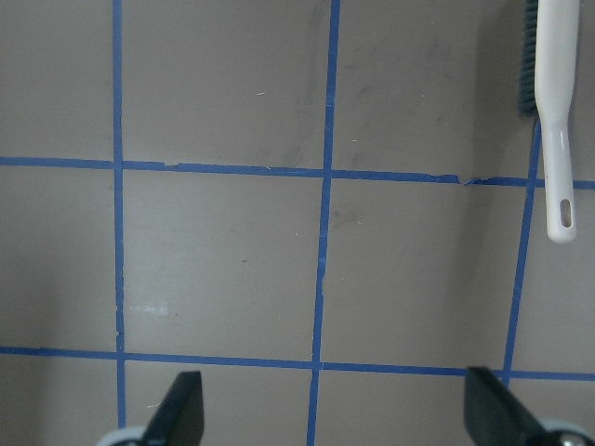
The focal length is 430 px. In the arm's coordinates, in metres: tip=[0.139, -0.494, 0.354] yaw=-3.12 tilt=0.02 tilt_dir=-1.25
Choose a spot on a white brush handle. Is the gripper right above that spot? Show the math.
White brush handle: at (556, 14)
Going straight down, the gripper lands at: (313, 247)
Gap right in the image ≈ 0.241 m
Gap up in the image ≈ 0.235 m
Image right, in the arm's axes = (cos(yaw), sin(yaw)) = (cos(-3.12), sin(-3.12)) = (-1.000, -0.022)
Image up, in the arm's axes = (-sin(yaw), cos(yaw)) = (0.022, -1.000)
Move = gap right × image right + gap up × image up = 0.241 × (-1.000, -0.022) + 0.235 × (0.022, -1.000) = (-0.236, -0.240) m
New position = tip + move = (0.139, -0.494) + (-0.236, -0.240) = (-0.097, -0.734) m
Distance to move = √((-0.236)² + (-0.240)²) = 0.337 m
Lined up (within 0.02 m)? 0.337 ≥ 0.02, so no
